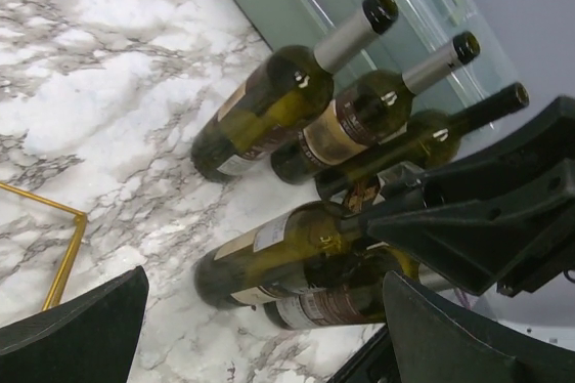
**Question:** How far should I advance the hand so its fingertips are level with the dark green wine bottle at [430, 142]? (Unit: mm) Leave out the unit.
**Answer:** 295

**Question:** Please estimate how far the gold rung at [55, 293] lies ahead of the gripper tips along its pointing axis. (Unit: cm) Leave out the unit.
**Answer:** 11.4

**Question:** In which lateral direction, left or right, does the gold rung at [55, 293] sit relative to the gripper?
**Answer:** left

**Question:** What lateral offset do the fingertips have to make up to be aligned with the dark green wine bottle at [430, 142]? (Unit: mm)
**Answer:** right 179

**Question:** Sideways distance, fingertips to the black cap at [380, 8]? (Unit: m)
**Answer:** right 0.077

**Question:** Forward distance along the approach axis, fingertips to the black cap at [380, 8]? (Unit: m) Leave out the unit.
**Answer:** 0.225

